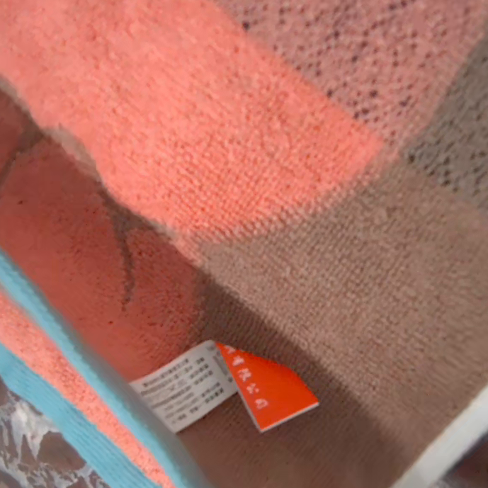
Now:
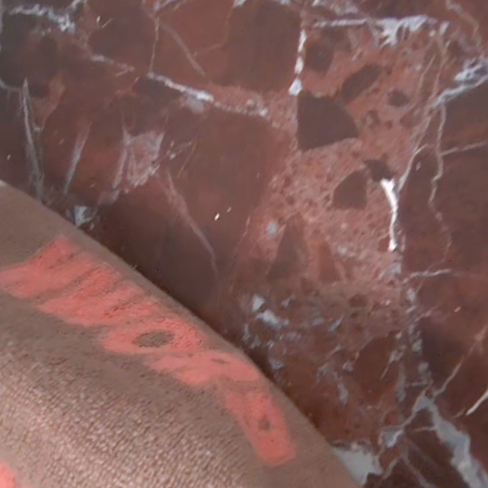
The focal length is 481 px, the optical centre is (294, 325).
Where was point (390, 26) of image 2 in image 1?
out of view
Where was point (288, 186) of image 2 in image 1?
out of view
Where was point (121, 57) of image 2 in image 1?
out of view
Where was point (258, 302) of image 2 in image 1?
out of view
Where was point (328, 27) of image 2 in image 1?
out of view
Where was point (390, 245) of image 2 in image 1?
out of view
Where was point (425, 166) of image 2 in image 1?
out of view
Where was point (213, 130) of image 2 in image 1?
out of view
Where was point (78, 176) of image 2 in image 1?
out of view
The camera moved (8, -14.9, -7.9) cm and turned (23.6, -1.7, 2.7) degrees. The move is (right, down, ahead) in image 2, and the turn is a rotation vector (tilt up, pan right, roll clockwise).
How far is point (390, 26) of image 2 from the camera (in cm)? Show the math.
Match in image 1: out of view, so can't triangulate
Depth by eye ≈ 19.7 cm
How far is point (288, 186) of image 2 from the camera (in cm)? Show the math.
Match in image 1: out of view, so can't triangulate
Depth by eye ≈ 20.3 cm
